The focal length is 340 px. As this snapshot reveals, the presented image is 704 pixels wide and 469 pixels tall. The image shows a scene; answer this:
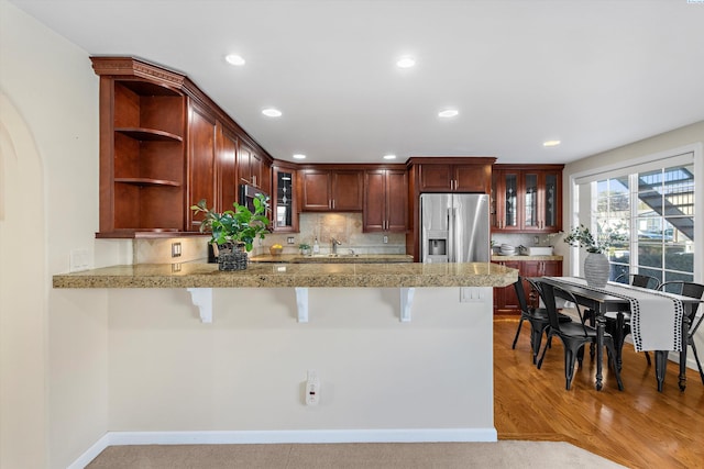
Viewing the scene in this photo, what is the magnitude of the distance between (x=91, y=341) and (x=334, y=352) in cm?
137

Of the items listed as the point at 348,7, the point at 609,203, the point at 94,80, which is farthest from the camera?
the point at 609,203

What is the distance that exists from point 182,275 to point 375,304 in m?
1.06

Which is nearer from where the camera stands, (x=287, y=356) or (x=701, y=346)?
(x=287, y=356)

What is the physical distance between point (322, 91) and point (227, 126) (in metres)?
1.04

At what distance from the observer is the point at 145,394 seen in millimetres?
2021

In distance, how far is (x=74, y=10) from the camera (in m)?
1.54

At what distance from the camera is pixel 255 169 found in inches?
154

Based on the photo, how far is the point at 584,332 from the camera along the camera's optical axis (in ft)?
9.36

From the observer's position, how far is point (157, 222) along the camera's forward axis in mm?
2229

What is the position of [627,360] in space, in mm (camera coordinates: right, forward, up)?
(2799, 3447, -1285)

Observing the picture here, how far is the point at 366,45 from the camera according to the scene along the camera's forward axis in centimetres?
182

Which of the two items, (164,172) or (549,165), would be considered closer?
(164,172)

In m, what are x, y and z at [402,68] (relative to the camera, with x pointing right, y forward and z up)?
(0.31, 2.08, 1.02)

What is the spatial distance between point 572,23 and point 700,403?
292 cm

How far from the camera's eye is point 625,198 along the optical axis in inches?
166

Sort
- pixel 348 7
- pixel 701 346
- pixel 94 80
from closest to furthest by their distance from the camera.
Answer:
pixel 348 7 → pixel 94 80 → pixel 701 346

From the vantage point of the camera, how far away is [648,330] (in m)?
2.62

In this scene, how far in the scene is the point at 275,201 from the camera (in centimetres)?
471

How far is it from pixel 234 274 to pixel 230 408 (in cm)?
93

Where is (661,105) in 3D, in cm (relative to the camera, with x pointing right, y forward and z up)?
(251, 275, 104)

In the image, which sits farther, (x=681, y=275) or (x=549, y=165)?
(x=549, y=165)

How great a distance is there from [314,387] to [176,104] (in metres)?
2.00
